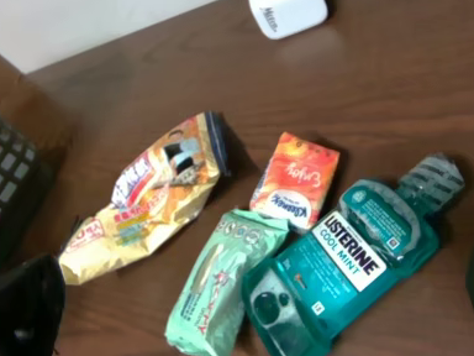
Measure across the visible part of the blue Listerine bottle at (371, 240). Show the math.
Real size ~ 16.8 cm
Opposite edges: (259, 335), (457, 170)
Size in pixels = sqrt((457 - 259)**2 + (335 - 170)**2) = 258 px
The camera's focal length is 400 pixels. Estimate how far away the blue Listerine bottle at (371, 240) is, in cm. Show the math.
Distance from the camera = focal length * real size / size in pixels = 400 * 16.8 / 258 = 26.0 cm
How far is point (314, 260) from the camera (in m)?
0.270
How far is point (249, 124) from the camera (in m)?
0.445
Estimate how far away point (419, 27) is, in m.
0.401
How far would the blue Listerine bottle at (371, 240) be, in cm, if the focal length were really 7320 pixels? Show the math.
Distance from the camera = focal length * real size / size in pixels = 7320 * 16.8 / 258 = 476.7 cm
